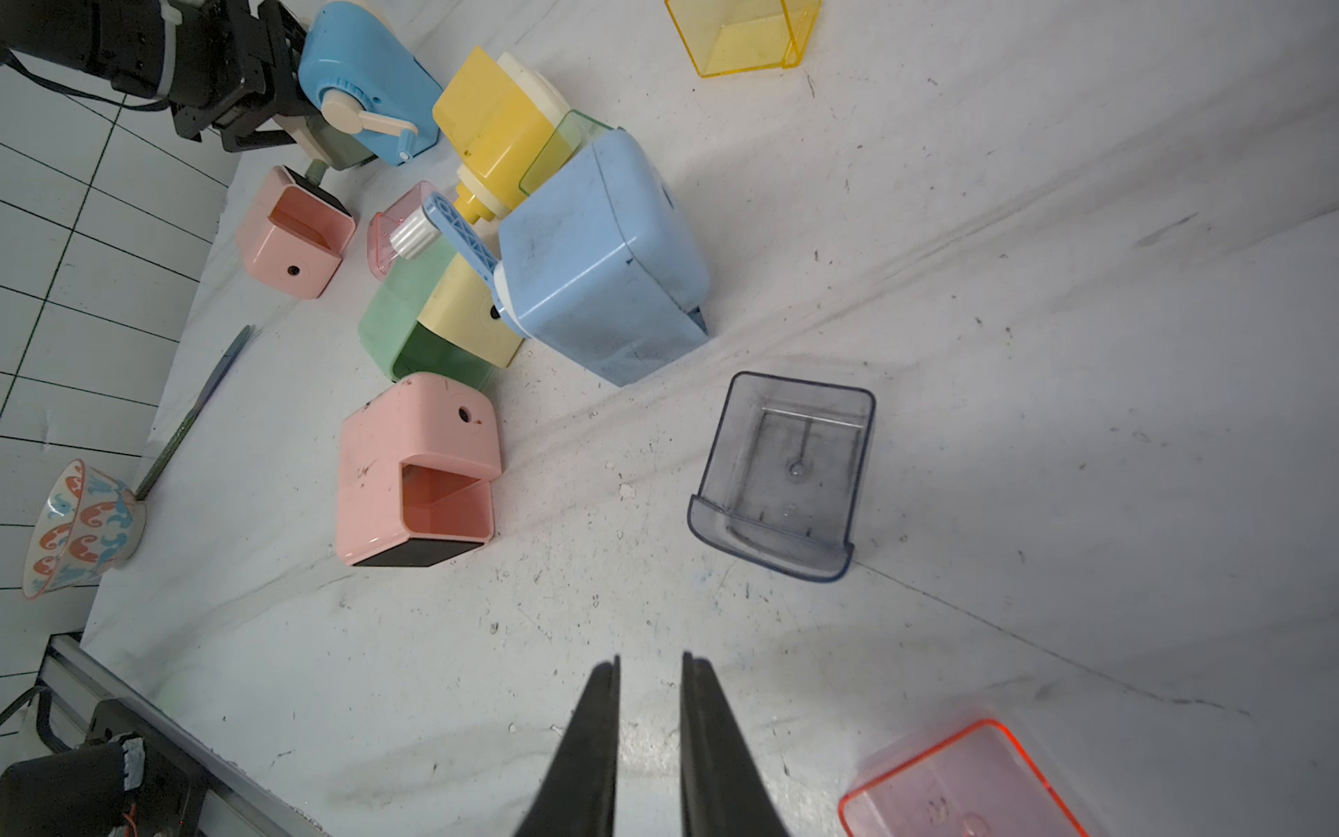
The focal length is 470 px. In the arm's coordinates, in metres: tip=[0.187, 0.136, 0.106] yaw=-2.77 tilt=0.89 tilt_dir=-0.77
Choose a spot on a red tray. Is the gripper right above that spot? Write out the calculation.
Red tray: pixel (957, 788)
Spot straight below the gripper: (771, 641)
Gap right in the image ≈ 0.053 m
Gap up in the image ≈ -0.036 m
Image right, in the arm's axes = (cos(yaw), sin(yaw)) = (cos(-2.77), sin(-2.77)) = (-0.932, -0.363)
Image up, in the arm's axes = (-sin(yaw), cos(yaw)) = (0.363, -0.932)
Move = gap right × image right + gap up × image up = 0.053 × (-0.932, -0.363) + (-0.036) × (0.363, -0.932) = (-0.062, 0.014) m
Target = tip + move = (0.187, 0.136) + (-0.062, 0.014) = (0.125, 0.150) m
Length of the move = √((-0.062)² + 0.014²) = 0.064 m
Lined up (within 0.02 m)? 0.064 ≥ 0.02, so no
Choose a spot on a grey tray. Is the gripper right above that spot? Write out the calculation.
Grey tray: pixel (785, 475)
Spot straight below the gripper: (771, 641)
Gap right in the image ≈ 0.010 m
Gap up in the image ≈ 0.057 m
Image right, in the arm's axes = (cos(yaw), sin(yaw)) = (cos(-2.77), sin(-2.77)) = (-0.932, -0.363)
Image up, in the arm's axes = (-sin(yaw), cos(yaw)) = (0.363, -0.932)
Move = gap right × image right + gap up × image up = 0.010 × (-0.932, -0.363) + 0.057 × (0.363, -0.932) = (0.011, -0.057) m
Target = tip + move = (0.187, 0.136) + (0.011, -0.057) = (0.198, 0.079) m
Length of the move = √(0.011² + (-0.057)²) = 0.058 m
Lined up (within 0.02 m)? 0.058 ≥ 0.02, so no
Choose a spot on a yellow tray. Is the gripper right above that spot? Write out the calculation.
Yellow tray: pixel (741, 31)
Spot straight below the gripper: (771, 641)
Gap right in the image ≈ 0.009 m (as if seen from straight overhead; perspective puts the point's pixel left of the landing spot)
Gap up in the image ≈ 0.278 m
Image right, in the arm's axes = (cos(yaw), sin(yaw)) = (cos(-2.77), sin(-2.77)) = (-0.932, -0.363)
Image up, in the arm's axes = (-sin(yaw), cos(yaw)) = (0.363, -0.932)
Move = gap right × image right + gap up × image up = 0.009 × (-0.932, -0.363) + 0.278 × (0.363, -0.932) = (0.093, -0.262) m
Target = tip + move = (0.187, 0.136) + (0.093, -0.262) = (0.280, -0.126) m
Length of the move = √(0.093² + (-0.262)²) = 0.278 m
Lined up (within 0.02 m)? 0.278 ≥ 0.02, so no
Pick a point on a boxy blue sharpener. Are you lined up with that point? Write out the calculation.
Boxy blue sharpener: pixel (603, 267)
Spot straight below the gripper: (771, 641)
Gap right in the image ≈ -0.027 m
Gap up in the image ≈ 0.112 m
Image right, in the arm's axes = (cos(yaw), sin(yaw)) = (cos(-2.77), sin(-2.77)) = (-0.932, -0.363)
Image up, in the arm's axes = (-sin(yaw), cos(yaw)) = (0.363, -0.932)
Move = gap right × image right + gap up × image up = -0.027 × (-0.932, -0.363) + 0.112 × (0.363, -0.932) = (0.066, -0.095) m
Target = tip + move = (0.187, 0.136) + (0.066, -0.095) = (0.253, 0.041) m
Length of the move = √(0.066² + (-0.095)²) = 0.116 m
Lined up (within 0.02 m)? 0.116 ≥ 0.02, so no
